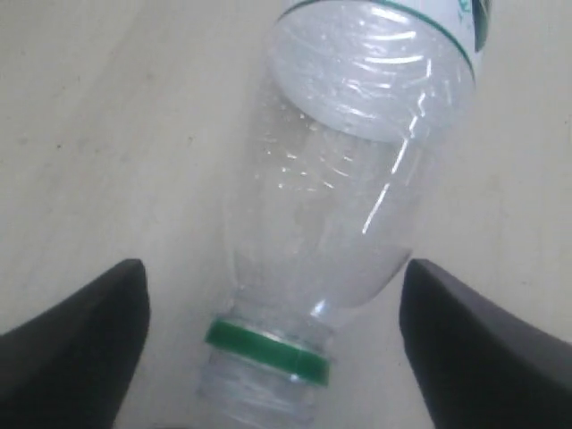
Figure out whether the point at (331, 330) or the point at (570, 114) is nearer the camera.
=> The point at (331, 330).
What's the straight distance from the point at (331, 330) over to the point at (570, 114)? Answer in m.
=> 0.127 m.
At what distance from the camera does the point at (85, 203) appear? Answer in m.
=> 0.151 m.
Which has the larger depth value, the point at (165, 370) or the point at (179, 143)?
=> The point at (179, 143).
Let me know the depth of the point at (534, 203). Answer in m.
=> 0.159 m.
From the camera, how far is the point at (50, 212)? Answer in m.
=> 0.149 m.
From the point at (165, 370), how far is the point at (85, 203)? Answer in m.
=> 0.062 m.
